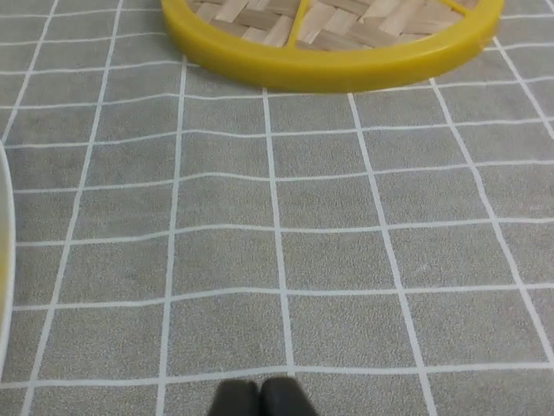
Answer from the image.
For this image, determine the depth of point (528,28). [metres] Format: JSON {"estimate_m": 0.479}
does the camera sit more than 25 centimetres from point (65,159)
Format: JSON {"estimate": true}
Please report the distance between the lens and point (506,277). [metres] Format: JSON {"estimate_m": 0.304}
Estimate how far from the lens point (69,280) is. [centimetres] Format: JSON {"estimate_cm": 30.8}
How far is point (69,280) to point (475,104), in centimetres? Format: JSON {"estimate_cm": 24.2}
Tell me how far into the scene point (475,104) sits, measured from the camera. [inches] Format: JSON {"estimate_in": 16.2}
